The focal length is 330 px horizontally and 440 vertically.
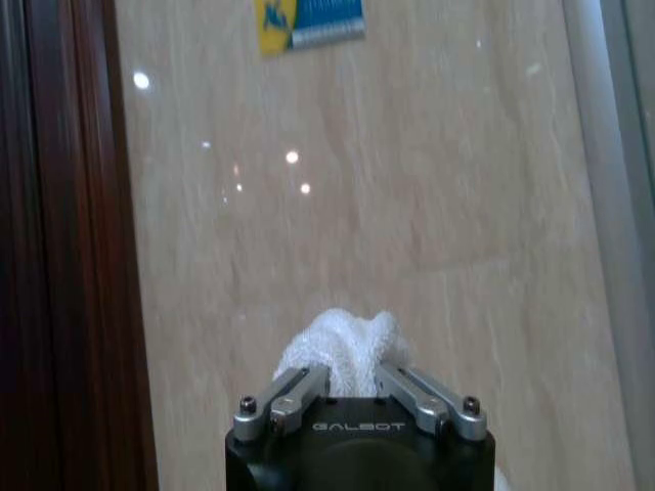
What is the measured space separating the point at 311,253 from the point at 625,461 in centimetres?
37.4

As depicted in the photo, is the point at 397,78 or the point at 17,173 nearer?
the point at 397,78

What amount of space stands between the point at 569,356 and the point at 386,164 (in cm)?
25.3

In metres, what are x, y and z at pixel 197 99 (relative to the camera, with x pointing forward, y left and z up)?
(0.388, 0.159, 0.132)

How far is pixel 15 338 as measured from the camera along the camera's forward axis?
0.481 m

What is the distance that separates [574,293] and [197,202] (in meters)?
0.426

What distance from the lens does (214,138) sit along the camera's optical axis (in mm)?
384

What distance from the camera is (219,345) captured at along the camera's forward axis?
1.204 feet

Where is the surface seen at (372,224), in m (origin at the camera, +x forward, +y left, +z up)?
(0.373, -0.043, 0.022)

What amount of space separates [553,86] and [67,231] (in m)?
0.632

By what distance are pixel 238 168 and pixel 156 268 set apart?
125 millimetres

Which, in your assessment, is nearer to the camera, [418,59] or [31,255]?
[418,59]

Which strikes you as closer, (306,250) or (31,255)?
(306,250)

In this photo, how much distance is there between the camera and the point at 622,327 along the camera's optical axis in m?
0.355

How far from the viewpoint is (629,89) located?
13.50 inches

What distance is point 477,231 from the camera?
37.1cm

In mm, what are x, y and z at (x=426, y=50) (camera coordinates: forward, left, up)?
(384, -107, 173)

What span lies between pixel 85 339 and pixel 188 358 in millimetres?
174

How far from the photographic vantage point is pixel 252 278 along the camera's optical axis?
371mm

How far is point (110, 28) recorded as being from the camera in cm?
38.5

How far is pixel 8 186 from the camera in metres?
0.488
